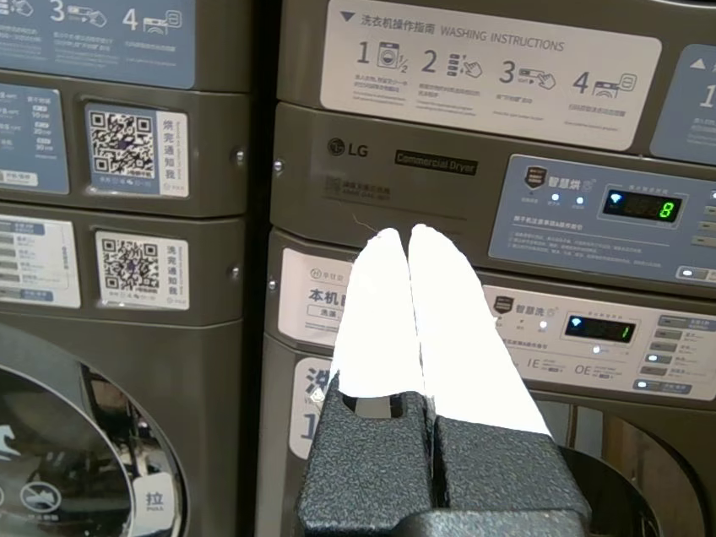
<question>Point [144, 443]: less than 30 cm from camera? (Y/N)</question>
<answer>N</answer>
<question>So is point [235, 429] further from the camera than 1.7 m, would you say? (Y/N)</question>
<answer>N</answer>
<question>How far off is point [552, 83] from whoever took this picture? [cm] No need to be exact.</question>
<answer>Close to 47 cm.</answer>
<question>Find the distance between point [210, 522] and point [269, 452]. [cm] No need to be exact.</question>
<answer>Roughly 17 cm in a straight line.</answer>
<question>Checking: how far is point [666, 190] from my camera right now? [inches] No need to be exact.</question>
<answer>It's roughly 20 in from the lens.</answer>
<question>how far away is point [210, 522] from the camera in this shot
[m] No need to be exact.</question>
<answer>About 0.78 m from the camera.</answer>
